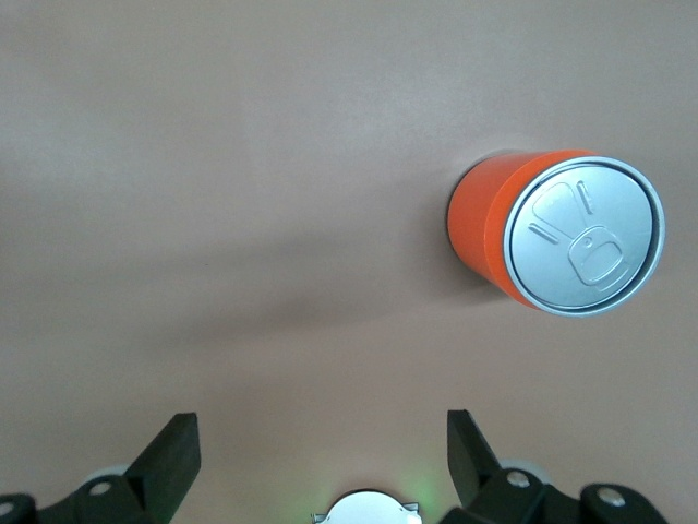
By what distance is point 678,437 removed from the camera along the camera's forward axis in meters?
0.704

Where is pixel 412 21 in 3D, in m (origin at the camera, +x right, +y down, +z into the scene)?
(0.081, -0.322, 0.557)

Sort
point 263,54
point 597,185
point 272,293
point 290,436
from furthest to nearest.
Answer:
point 290,436 > point 272,293 > point 263,54 > point 597,185

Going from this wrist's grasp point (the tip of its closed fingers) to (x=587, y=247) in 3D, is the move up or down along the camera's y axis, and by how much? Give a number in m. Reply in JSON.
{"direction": "up", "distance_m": 0.077}

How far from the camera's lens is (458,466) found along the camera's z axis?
0.479 feet

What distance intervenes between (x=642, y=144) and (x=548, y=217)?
306 mm

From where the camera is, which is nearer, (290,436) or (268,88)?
(268,88)

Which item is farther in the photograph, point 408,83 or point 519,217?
point 408,83

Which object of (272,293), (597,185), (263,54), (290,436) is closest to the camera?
(597,185)

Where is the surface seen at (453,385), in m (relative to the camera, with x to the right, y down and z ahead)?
(0.163, 0.196, 0.677)

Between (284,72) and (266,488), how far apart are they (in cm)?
66.0

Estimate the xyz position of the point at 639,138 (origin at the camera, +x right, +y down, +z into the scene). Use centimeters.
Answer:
(41.0, -17.9, 59.5)

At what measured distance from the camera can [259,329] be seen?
2.132 ft

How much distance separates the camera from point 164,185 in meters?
0.599

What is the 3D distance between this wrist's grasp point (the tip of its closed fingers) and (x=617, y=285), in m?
0.407

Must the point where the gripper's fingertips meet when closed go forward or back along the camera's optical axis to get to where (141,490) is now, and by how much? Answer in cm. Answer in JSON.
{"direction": "back", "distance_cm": 4.8}

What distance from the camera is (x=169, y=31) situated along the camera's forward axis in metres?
0.553

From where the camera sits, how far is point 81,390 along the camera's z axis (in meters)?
0.667

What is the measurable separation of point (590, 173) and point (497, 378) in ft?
1.245

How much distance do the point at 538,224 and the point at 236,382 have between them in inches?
19.72

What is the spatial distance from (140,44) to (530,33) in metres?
0.522

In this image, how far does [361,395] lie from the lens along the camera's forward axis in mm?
679

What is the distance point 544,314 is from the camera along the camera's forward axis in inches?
25.73

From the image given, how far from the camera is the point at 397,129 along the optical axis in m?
0.588

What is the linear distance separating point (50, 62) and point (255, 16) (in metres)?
0.281

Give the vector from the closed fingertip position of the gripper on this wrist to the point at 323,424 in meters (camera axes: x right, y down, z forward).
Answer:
(-0.036, 0.202, 0.525)

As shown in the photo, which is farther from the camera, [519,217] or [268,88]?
[268,88]
